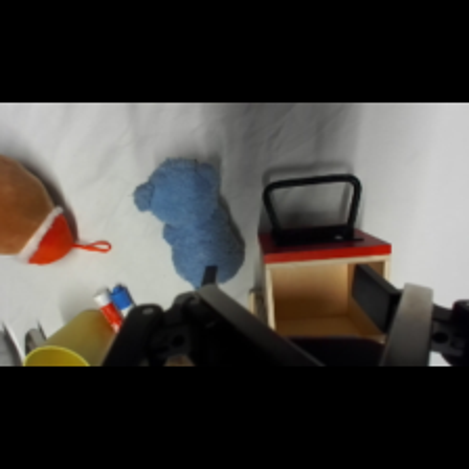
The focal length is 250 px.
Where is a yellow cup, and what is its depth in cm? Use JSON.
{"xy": [88, 338], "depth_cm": 30.5}
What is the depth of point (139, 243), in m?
0.32
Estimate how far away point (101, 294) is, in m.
0.33
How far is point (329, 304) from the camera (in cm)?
33.2
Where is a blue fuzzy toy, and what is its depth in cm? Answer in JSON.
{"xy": [183, 193], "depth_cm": 23.3}
